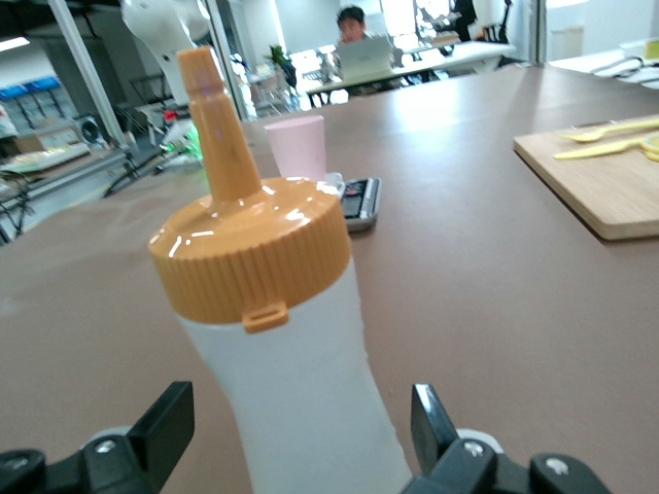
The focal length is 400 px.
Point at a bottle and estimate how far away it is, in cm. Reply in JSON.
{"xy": [283, 340], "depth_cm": 9.2}
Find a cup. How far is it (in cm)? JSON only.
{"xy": [297, 147], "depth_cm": 49.5}
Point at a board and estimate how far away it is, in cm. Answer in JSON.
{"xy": [597, 180], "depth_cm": 42.1}
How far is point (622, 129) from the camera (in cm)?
53.7
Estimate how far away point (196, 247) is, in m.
0.09
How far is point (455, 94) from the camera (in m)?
1.17
